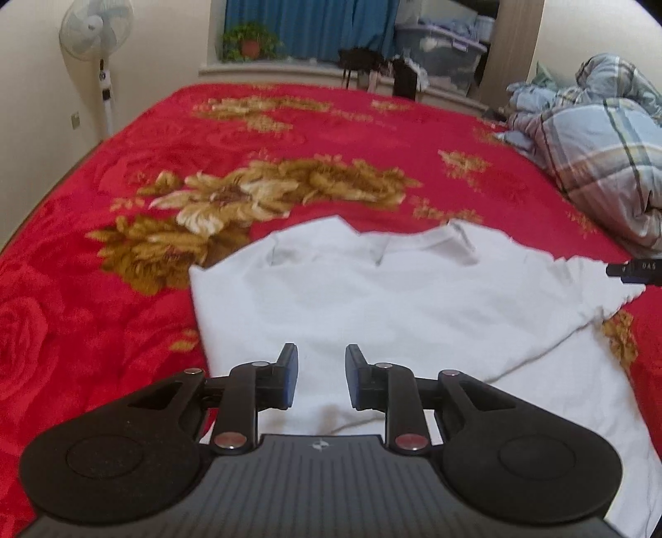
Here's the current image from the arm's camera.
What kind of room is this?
Bedroom
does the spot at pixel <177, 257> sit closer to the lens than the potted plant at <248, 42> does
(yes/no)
Yes.
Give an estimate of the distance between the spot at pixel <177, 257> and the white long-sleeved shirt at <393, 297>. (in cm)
23.2
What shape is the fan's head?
Round
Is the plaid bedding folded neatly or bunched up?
The plaid bedding is bunched up in a heap.
